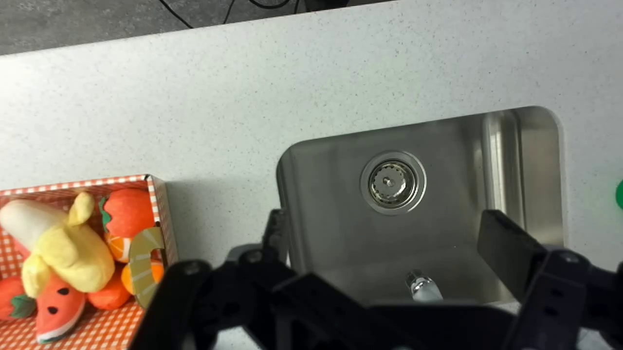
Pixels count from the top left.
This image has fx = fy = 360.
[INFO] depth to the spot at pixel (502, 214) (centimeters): 14.7
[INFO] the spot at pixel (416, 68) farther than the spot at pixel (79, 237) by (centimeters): 6.7
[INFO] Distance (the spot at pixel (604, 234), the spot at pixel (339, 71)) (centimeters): 42.7
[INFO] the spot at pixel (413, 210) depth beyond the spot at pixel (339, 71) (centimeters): 19.8
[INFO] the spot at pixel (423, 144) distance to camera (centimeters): 61.9
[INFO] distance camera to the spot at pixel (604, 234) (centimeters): 49.2
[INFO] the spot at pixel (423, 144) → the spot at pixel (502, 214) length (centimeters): 49.1
